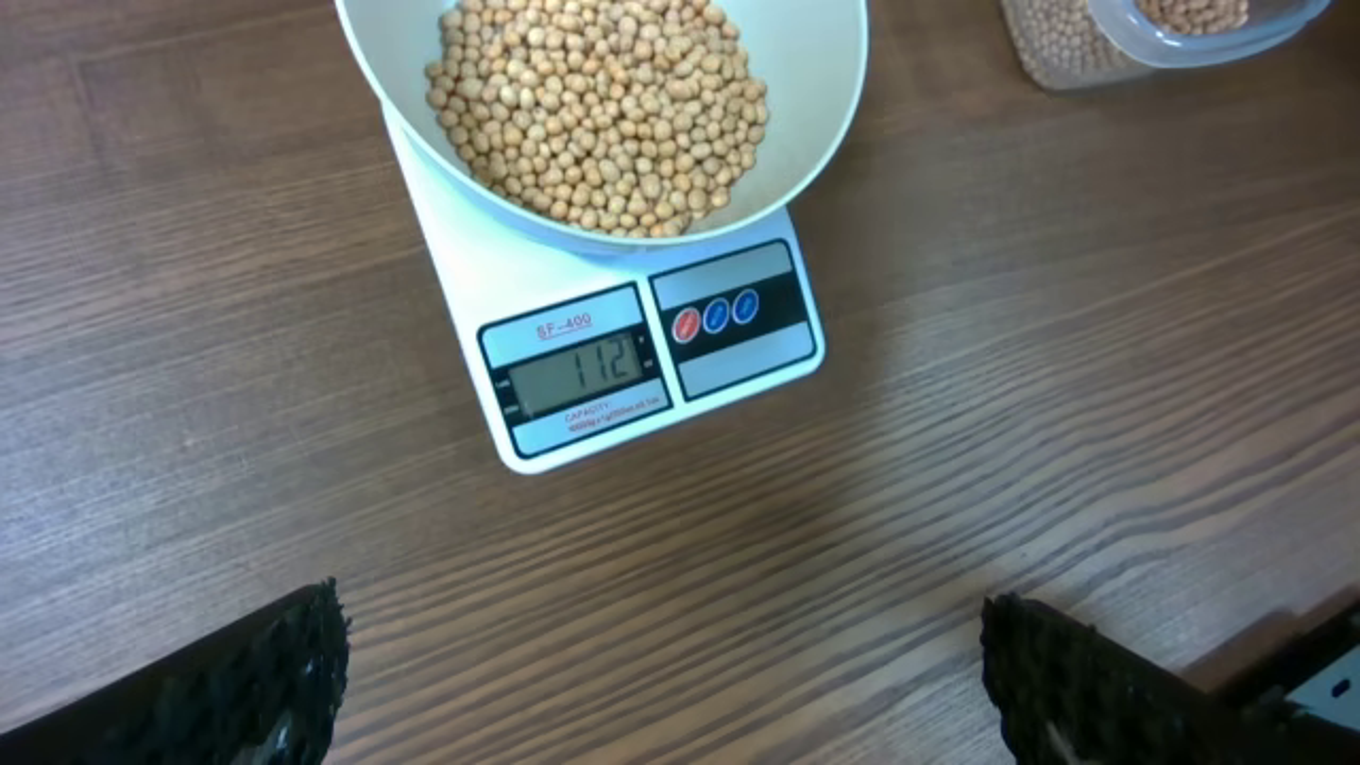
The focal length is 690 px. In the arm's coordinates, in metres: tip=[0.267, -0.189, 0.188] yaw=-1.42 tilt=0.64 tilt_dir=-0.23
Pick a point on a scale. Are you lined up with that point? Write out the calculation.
Scale: pixel (617, 343)
Where the gripper would land if lowered vertically: (552, 523)
Gap right in the image ≈ 0.022 m
Gap up in the image ≈ 0.074 m
Image right, in the arm's axes = (cos(yaw), sin(yaw)) = (cos(-1.42), sin(-1.42)) = (0.150, -0.989)
Image up, in the arm's axes = (-sin(yaw), cos(yaw)) = (0.989, 0.150)
Move = gap right × image right + gap up × image up = 0.022 × (0.150, -0.989) + 0.074 × (0.989, 0.150) = (0.076, -0.011) m
New position = tip + move = (0.267, -0.189) + (0.076, -0.011) = (0.343, -0.200) m
Distance to move = √(0.076² + (-0.011)²) = 0.077 m
Lined up (within 0.02 m)? 0.077 ≥ 0.02, so no
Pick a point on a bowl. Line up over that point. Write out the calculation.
Bowl: pixel (804, 35)
Where the gripper would land if lowered vertically: (552, 523)
Gap right in the image ≈ 0.080 m
Gap up in the image ≈ 0.184 m
Image right, in the arm's axes = (cos(yaw), sin(yaw)) = (cos(-1.42), sin(-1.42)) = (0.150, -0.989)
Image up, in the arm's axes = (-sin(yaw), cos(yaw)) = (0.989, 0.150)
Move = gap right × image right + gap up × image up = 0.080 × (0.150, -0.989) + 0.184 × (0.989, 0.150) = (0.194, -0.052) m
New position = tip + move = (0.267, -0.189) + (0.194, -0.052) = (0.461, -0.241) m
Distance to move = √(0.194² + (-0.052)²) = 0.201 m
Already lined up (within 0.02 m)? 0.201 ≥ 0.02, so no
